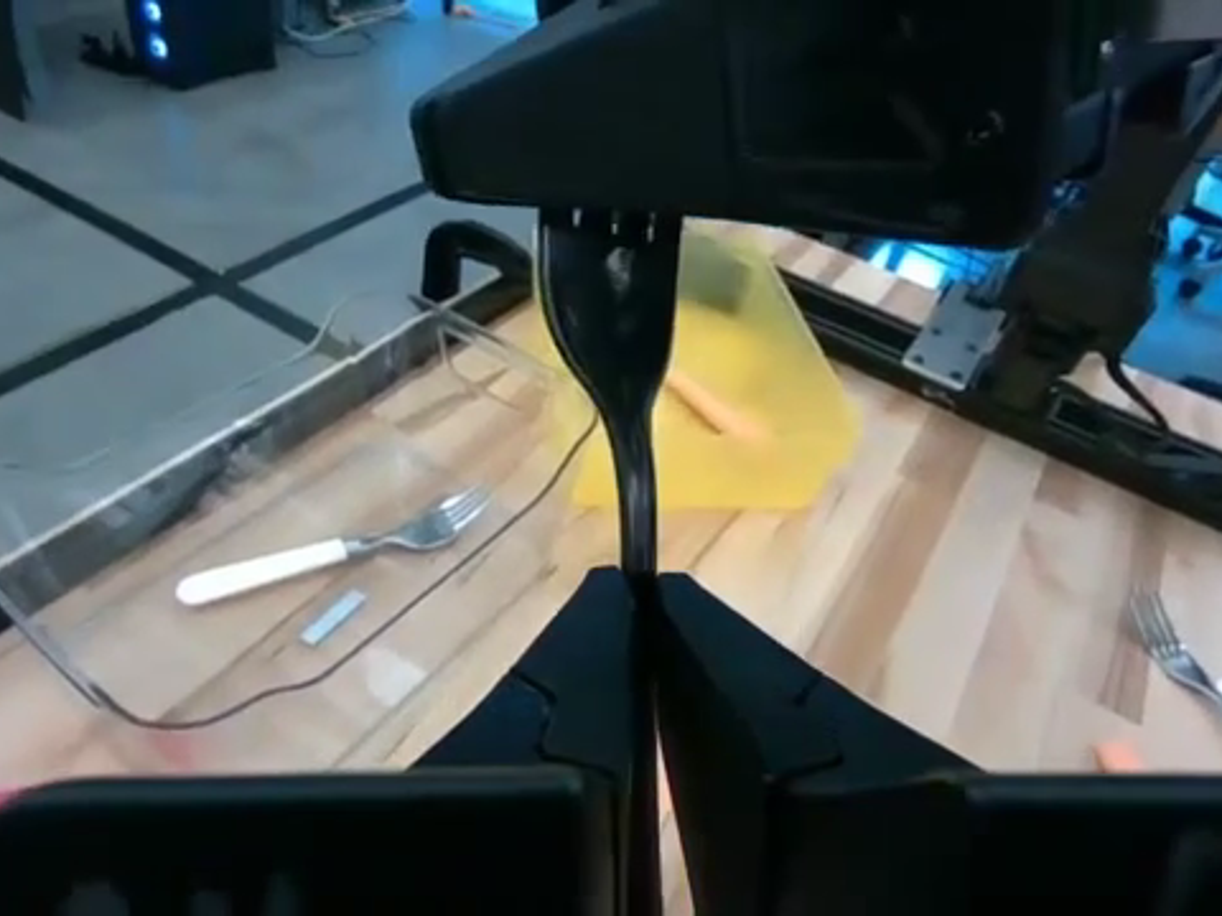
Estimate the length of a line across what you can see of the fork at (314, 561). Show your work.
Real span ≈ 17.1 cm
Edge pixels: (181, 602), (483, 510)
Span in pixels = √((483 - 181)² + (602 - 510)²) = 316 px
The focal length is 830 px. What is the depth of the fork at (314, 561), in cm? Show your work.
Distance from the camera = focal length · real span / span in pixels = 830 · 17.1 / 316 = 44.9 cm
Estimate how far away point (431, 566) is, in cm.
46.1
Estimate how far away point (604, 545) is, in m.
0.490
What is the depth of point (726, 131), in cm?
10.2
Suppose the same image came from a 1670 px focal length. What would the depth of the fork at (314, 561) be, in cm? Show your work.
Distance from the camera = focal length · real span / span in pixels = 1670 · 17.1 / 316 = 90.4 cm
